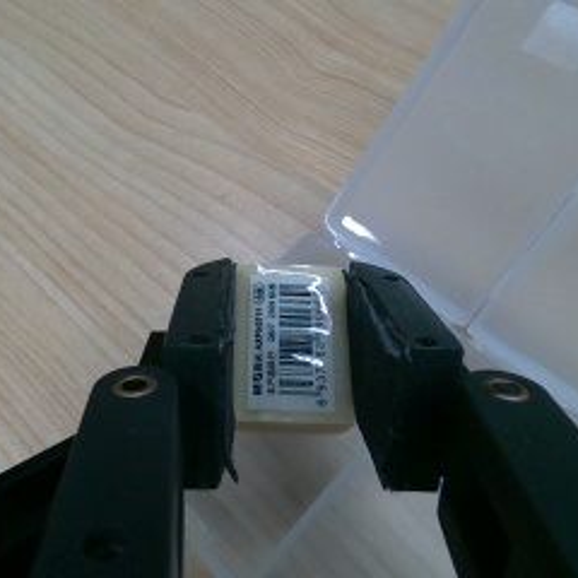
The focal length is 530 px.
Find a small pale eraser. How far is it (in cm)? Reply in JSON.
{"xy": [292, 355], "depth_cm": 9.0}
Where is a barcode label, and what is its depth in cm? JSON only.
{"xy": [287, 323], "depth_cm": 9.2}
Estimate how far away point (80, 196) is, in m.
0.163
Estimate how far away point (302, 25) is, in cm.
21.1
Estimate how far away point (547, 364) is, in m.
0.133
